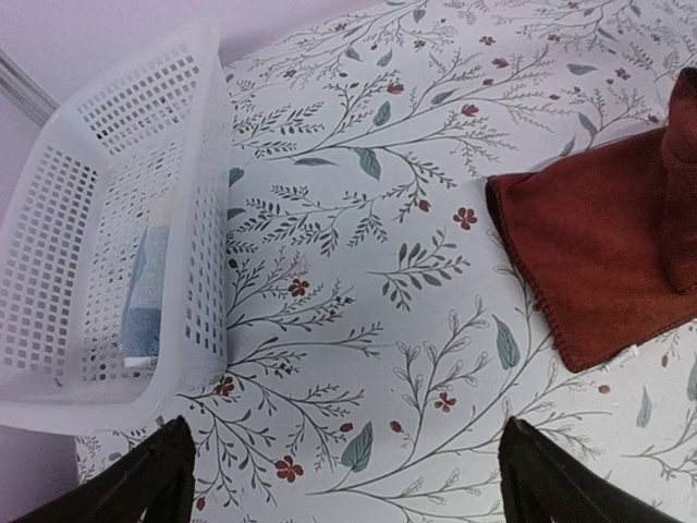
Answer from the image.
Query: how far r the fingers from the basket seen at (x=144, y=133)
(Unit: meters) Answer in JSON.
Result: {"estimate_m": 0.412}
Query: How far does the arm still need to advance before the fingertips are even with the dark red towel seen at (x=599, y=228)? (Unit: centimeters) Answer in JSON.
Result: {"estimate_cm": 13.4}
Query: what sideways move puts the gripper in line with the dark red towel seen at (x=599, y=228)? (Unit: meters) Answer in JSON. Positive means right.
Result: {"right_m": 0.169}
